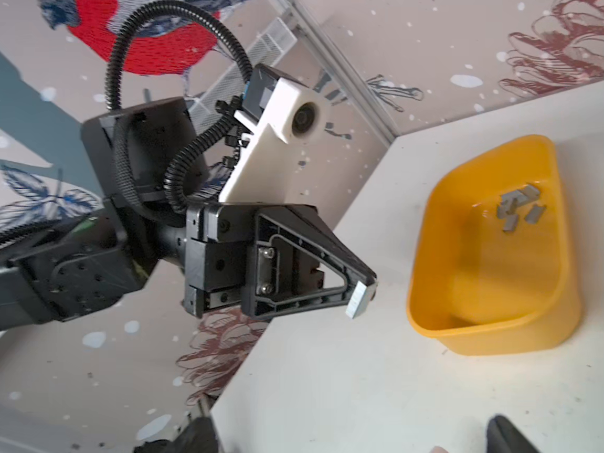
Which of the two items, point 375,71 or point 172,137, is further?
point 375,71

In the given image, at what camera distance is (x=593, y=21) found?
442mm

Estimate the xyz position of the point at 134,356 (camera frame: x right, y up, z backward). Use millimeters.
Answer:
(-317, -236, -732)

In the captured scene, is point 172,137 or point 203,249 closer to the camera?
point 203,249

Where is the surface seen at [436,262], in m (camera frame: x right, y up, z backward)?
(0.169, -0.042, -0.421)

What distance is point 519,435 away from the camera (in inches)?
3.03

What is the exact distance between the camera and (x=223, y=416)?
66.3cm

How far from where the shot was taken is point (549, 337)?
276 millimetres

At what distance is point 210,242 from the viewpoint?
211mm

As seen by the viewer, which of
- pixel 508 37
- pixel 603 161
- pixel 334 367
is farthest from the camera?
pixel 508 37

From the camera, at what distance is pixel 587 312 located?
0.931 feet

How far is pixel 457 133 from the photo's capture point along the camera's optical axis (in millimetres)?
653

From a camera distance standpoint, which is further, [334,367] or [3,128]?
[3,128]

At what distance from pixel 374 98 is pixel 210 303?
77.1 cm

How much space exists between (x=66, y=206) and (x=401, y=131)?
0.730m

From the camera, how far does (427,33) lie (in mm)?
643

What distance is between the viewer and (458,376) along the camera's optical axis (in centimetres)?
34.7

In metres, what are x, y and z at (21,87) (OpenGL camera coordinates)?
(-0.457, 0.216, -0.658)

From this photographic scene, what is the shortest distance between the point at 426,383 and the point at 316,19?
0.753 meters

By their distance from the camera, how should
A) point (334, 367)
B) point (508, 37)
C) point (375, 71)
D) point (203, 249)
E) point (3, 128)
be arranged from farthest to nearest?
point (375, 71) > point (3, 128) > point (508, 37) > point (334, 367) > point (203, 249)

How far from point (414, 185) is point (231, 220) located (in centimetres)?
51.6

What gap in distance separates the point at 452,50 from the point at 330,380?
0.579 meters

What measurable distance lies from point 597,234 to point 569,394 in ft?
0.513
